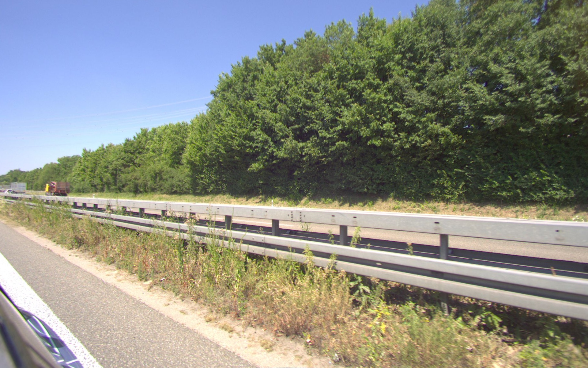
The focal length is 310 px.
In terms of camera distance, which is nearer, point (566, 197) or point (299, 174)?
point (566, 197)

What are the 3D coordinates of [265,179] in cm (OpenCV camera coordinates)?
(-289, -36, 3665)

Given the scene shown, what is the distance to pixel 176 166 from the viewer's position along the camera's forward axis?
54.3 metres

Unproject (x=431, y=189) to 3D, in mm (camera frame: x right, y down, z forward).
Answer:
(11323, 520, 24264)

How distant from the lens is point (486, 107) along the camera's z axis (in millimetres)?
19870

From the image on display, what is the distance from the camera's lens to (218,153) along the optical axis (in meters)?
40.6

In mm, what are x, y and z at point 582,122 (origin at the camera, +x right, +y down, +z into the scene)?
(18110, -3622, 18877)

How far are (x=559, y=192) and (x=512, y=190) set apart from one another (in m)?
2.37

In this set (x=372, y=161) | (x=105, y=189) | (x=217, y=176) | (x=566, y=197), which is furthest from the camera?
(x=105, y=189)

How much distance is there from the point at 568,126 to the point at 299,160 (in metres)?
21.1

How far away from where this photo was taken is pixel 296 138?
33.6m

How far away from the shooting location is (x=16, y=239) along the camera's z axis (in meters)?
9.42

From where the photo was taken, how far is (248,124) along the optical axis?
3666cm

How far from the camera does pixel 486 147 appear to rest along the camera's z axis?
22216 mm

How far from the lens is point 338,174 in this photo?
29419 mm

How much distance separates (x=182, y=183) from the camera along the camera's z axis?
49.6 metres

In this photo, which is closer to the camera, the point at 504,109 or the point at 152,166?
the point at 504,109

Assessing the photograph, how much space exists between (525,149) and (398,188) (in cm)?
918

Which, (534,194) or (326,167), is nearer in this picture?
(534,194)

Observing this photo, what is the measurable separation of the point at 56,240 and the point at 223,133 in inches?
1110

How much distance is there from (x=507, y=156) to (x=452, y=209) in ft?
16.4

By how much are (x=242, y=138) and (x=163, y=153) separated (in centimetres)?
3504

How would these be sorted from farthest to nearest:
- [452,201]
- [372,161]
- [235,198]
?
[235,198], [372,161], [452,201]
